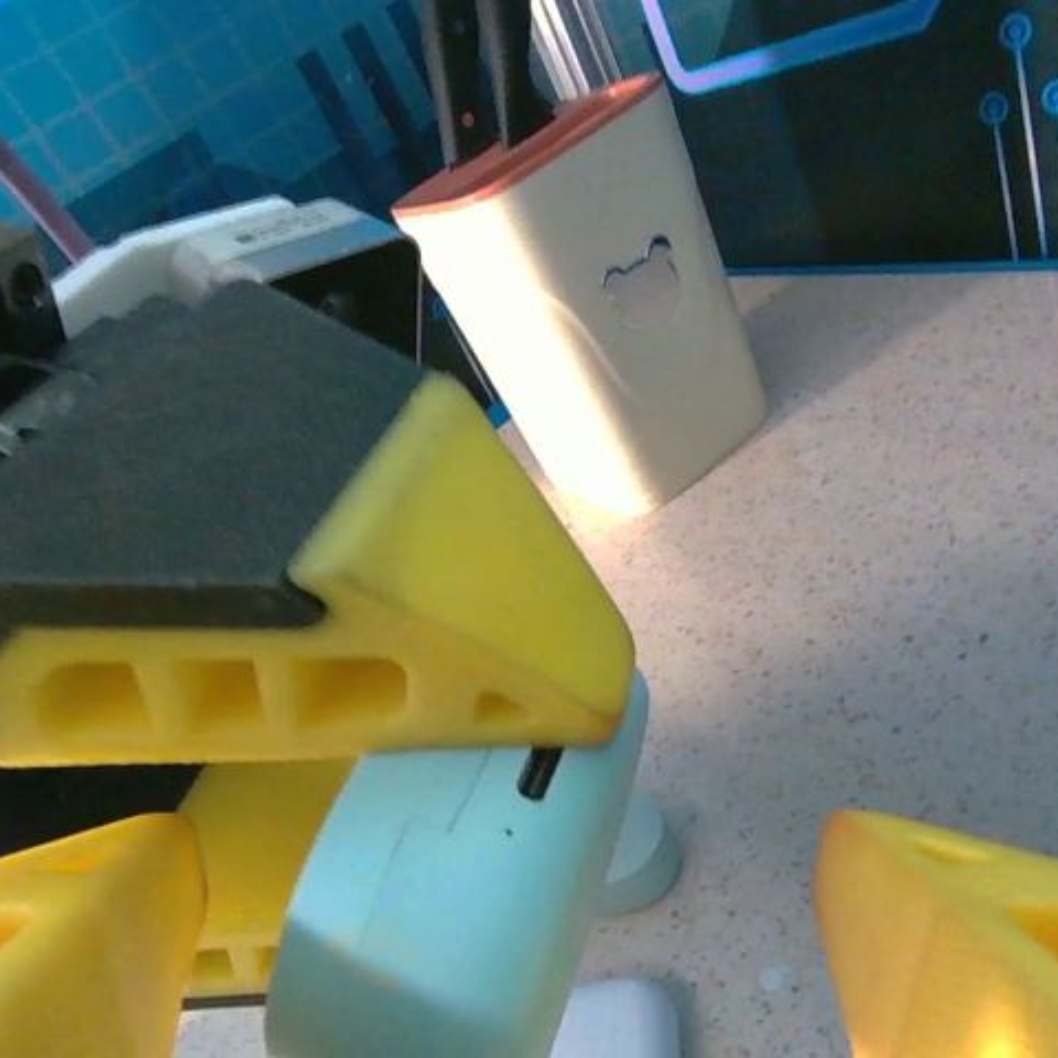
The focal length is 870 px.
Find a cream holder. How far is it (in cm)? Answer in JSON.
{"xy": [605, 309], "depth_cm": 44.1}
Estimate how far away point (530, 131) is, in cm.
45.8
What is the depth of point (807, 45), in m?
0.574
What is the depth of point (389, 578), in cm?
7.0
